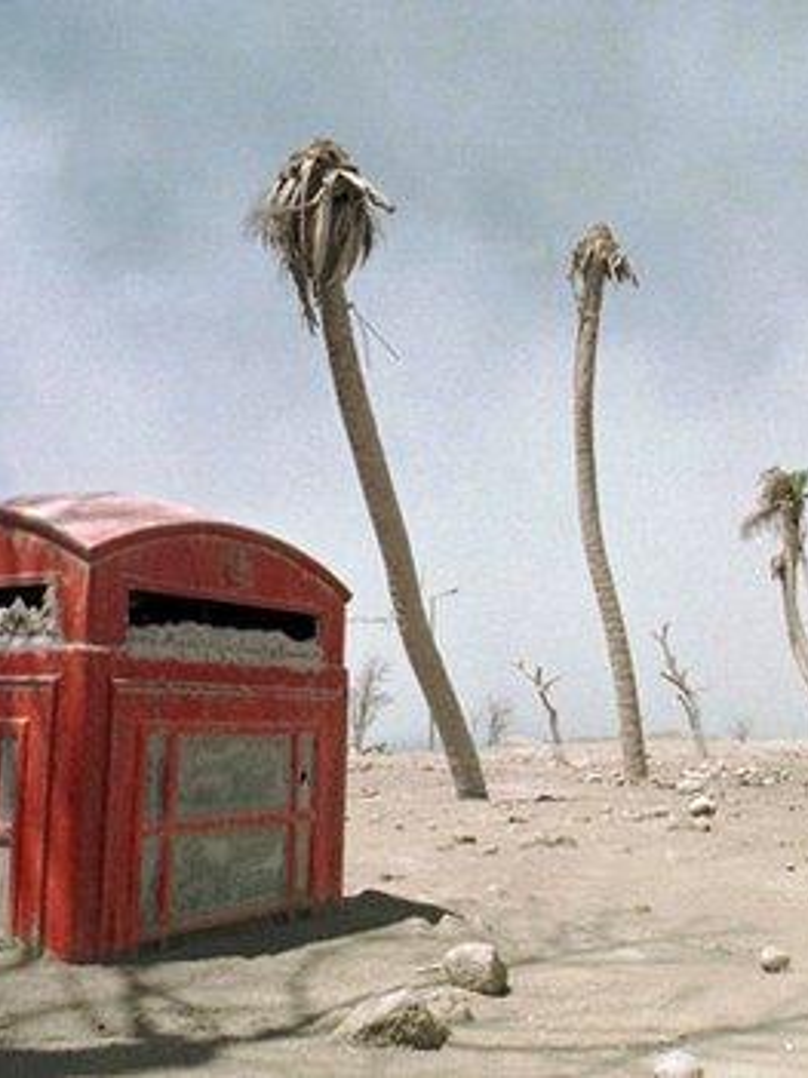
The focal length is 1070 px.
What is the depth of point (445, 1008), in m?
4.93
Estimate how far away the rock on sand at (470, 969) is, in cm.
542.2
